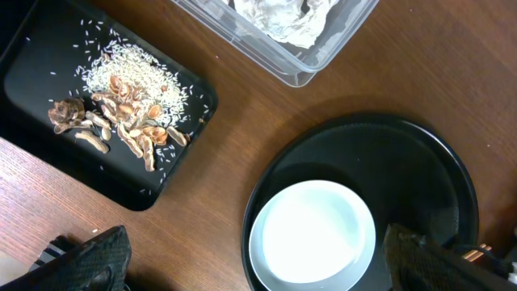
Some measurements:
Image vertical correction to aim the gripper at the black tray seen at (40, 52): Up.
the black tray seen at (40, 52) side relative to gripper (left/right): Left.
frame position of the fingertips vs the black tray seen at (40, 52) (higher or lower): Lower.
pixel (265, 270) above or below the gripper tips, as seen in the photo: Below.
